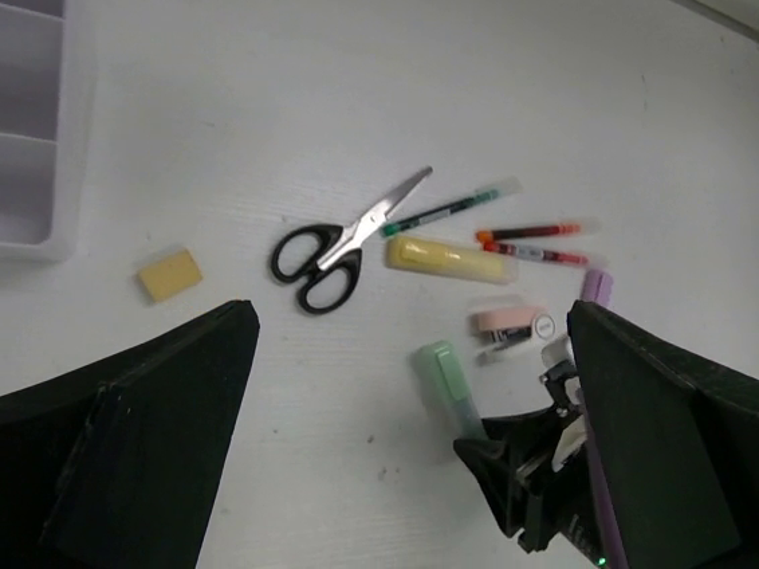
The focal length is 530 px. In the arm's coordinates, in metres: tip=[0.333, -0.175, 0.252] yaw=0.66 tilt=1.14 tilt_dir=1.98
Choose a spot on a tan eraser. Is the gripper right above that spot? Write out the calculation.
Tan eraser: pixel (169, 274)
Going straight down, the gripper lands at: (259, 336)
Offset right in the picture ≈ -0.059 m
Offset up in the picture ≈ 0.038 m
Picture right, in the arm's axes = (cos(yaw), sin(yaw)) = (cos(0.66), sin(0.66)) = (0.790, 0.613)
Picture up, in the arm's axes = (-sin(yaw), cos(yaw)) = (-0.613, 0.790)
Move = offset right × picture right + offset up × picture up = -0.059 × (0.790, 0.613) + 0.038 × (-0.613, 0.790) = (-0.070, -0.006) m
Goal = tip + move = (0.333, -0.175) + (-0.070, -0.006) = (0.263, -0.181) m
Length of the move = √((-0.070)² + (-0.006)²) = 0.070 m
Lined up (within 0.02 m)? 0.070 ≥ 0.02, so no
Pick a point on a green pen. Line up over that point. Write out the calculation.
Green pen: pixel (443, 210)
Going straight down, the gripper lands at: (259, 336)
Offset right in the picture ≈ 0.140 m
Offset up in the picture ≈ 0.104 m
Picture right, in the arm's axes = (cos(yaw), sin(yaw)) = (cos(0.66), sin(0.66)) = (0.790, 0.613)
Picture up, in the arm's axes = (-sin(yaw), cos(yaw)) = (-0.613, 0.790)
Move = offset right × picture right + offset up × picture up = 0.140 × (0.790, 0.613) + 0.104 × (-0.613, 0.790) = (0.047, 0.168) m
Goal = tip + move = (0.333, -0.175) + (0.047, 0.168) = (0.380, -0.007) m
Length of the move = √(0.047² + 0.168²) = 0.174 m
Lined up before the move (within 0.02 m)? 0.174 ≥ 0.02, so no
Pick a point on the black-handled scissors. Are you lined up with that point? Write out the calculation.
Black-handled scissors: pixel (329, 248)
Going straight down, the gripper lands at: (259, 336)
Offset right in the picture ≈ 0.046 m
Offset up in the picture ≈ 0.064 m
Picture right, in the arm's axes = (cos(yaw), sin(yaw)) = (cos(0.66), sin(0.66)) = (0.790, 0.613)
Picture up, in the arm's axes = (-sin(yaw), cos(yaw)) = (-0.613, 0.790)
Move = offset right × picture right + offset up × picture up = 0.046 × (0.790, 0.613) + 0.064 × (-0.613, 0.790) = (-0.003, 0.079) m
Goal = tip + move = (0.333, -0.175) + (-0.003, 0.079) = (0.330, -0.096) m
Length of the move = √((-0.003)² + 0.079²) = 0.079 m
Lined up (within 0.02 m)? 0.079 ≥ 0.02, so no
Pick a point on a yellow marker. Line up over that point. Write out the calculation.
Yellow marker: pixel (449, 259)
Going straight down, the gripper lands at: (259, 336)
Offset right in the picture ≈ 0.143 m
Offset up in the picture ≈ 0.062 m
Picture right, in the arm's axes = (cos(yaw), sin(yaw)) = (cos(0.66), sin(0.66)) = (0.790, 0.613)
Picture up, in the arm's axes = (-sin(yaw), cos(yaw)) = (-0.613, 0.790)
Move = offset right × picture right + offset up × picture up = 0.143 × (0.790, 0.613) + 0.062 × (-0.613, 0.790) = (0.075, 0.137) m
Goal = tip + move = (0.333, -0.175) + (0.075, 0.137) = (0.408, -0.038) m
Length of the move = √(0.075² + 0.137²) = 0.156 m
Lined up before the move (within 0.02 m)? 0.156 ≥ 0.02, so no
